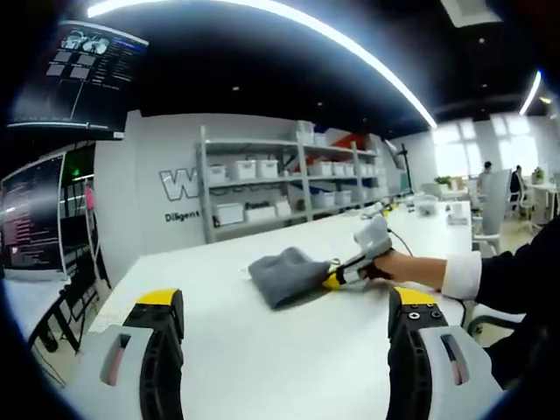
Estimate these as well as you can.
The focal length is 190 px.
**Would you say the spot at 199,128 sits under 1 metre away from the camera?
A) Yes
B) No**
B

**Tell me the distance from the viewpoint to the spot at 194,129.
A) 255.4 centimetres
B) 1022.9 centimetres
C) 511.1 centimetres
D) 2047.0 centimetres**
A

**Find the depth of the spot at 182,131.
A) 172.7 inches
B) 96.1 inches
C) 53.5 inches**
B

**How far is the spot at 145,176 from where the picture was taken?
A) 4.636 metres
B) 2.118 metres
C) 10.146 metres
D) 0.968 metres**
B

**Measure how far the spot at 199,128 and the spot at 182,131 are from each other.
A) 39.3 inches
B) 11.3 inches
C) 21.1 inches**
B

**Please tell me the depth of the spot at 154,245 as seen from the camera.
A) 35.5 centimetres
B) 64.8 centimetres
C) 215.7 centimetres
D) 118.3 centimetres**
C

